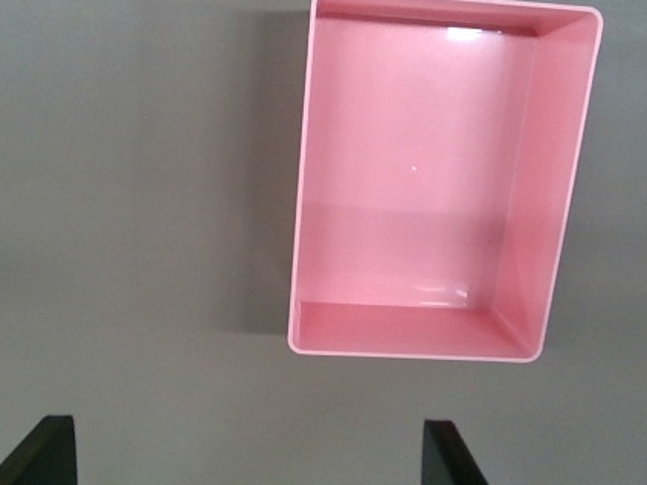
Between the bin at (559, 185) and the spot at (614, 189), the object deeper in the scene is the spot at (614, 189).
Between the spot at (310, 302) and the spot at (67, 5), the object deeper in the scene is the spot at (310, 302).
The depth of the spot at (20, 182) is 58 cm.
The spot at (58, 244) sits 60 cm from the camera.
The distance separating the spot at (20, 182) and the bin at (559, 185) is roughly 52 cm.
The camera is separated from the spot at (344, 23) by 56 cm.
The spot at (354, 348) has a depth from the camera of 56 cm.
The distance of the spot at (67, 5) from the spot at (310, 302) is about 38 cm.
